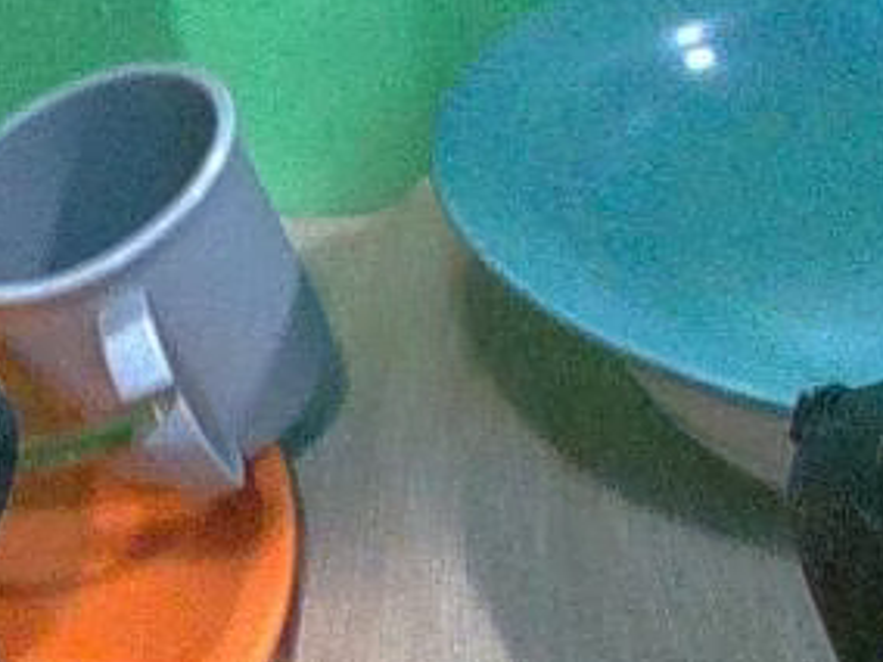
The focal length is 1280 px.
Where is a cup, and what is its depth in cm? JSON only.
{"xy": [194, 293], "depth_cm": 26.5}
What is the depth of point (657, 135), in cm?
31.9
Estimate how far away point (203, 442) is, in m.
0.27
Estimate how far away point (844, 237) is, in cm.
29.0
